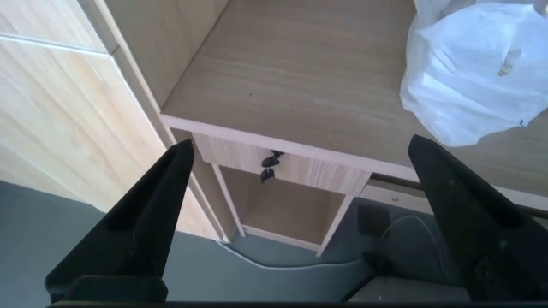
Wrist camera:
Estimate depth: the bag at (479, 68). (in centimetres) About 30.1 centimetres.
What's the distance to point (374, 77) from the camera position in centimetres? About 43.5 centimetres.
Could you estimate how far point (24, 210) is from the camera in centimetres? About 104.5 centimetres.
Work out how far point (472, 26) is from the camera's viewpoint. (in centimetres) About 28.7 centimetres.
what depth is point (216, 183) at
(in centimetres) About 66.4 centimetres.
Not the pixel distance, the real one: how far is the bag at (479, 68) from point (110, 100) in centimetres? About 44.7 centimetres.
How far back from the lens is point (110, 100) in centimetres? About 37.4 centimetres.
